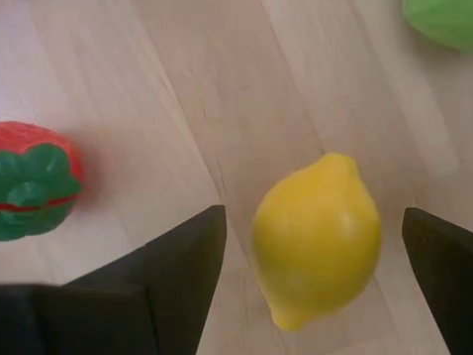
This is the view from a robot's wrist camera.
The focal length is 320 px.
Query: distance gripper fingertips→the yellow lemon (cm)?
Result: ~1.7 centimetres
